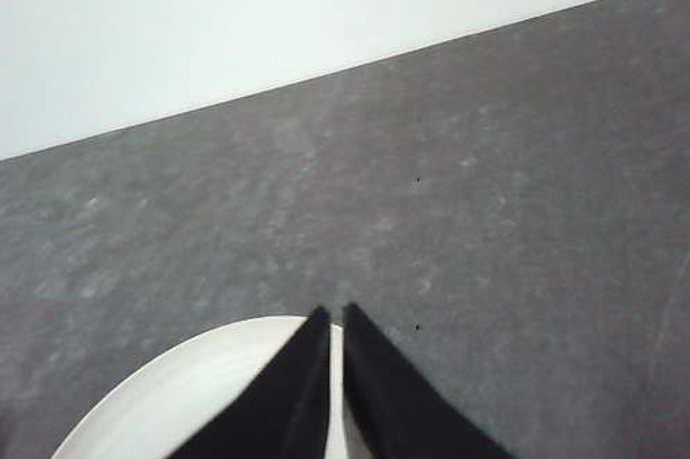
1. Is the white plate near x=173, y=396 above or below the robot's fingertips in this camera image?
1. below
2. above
1
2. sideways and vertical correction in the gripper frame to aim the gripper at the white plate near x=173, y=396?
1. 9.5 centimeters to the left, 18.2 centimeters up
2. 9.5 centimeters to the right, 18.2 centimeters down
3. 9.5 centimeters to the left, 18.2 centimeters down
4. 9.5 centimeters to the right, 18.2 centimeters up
3
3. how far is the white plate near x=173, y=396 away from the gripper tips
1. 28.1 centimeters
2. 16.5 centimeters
1
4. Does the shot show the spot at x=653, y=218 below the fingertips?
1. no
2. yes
1
